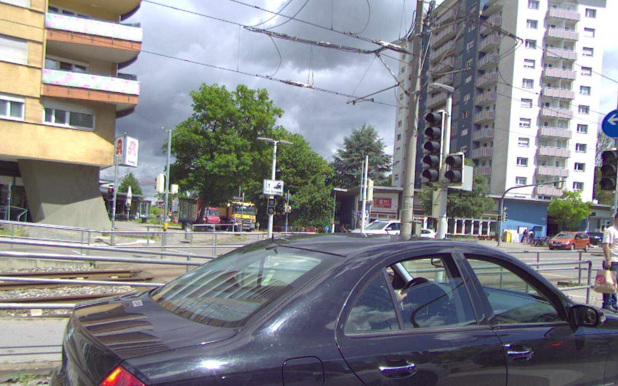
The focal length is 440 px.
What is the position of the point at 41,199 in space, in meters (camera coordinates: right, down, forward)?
(-14.67, 0.32, 23.11)

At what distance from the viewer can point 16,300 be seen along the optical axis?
23.4ft

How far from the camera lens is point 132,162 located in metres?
24.0

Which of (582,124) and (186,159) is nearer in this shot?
(186,159)

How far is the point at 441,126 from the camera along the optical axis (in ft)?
30.1

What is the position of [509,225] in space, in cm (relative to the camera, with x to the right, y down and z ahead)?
(2759, 444, 6390)

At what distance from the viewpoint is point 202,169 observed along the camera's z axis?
3094 centimetres

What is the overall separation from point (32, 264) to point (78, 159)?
13.7 m

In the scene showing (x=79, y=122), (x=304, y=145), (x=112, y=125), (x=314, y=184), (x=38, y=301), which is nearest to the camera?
(x=38, y=301)

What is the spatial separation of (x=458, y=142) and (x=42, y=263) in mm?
73883

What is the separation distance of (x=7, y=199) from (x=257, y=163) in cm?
1746

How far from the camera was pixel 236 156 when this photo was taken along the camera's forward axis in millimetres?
30362

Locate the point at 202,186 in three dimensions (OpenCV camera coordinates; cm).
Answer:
(-803, -47, 3258)

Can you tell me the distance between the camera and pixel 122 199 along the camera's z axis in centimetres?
4989

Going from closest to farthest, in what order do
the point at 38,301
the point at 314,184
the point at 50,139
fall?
the point at 38,301, the point at 50,139, the point at 314,184

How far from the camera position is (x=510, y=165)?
6827 cm

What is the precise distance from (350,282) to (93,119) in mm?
23908

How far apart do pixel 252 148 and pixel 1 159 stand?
1543 centimetres

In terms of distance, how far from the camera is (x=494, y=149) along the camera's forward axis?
70.4 m

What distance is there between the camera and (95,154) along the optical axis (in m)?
23.5

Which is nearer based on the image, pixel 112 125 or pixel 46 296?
pixel 46 296

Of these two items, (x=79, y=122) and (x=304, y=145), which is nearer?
(x=79, y=122)

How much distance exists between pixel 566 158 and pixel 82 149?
69.3 metres
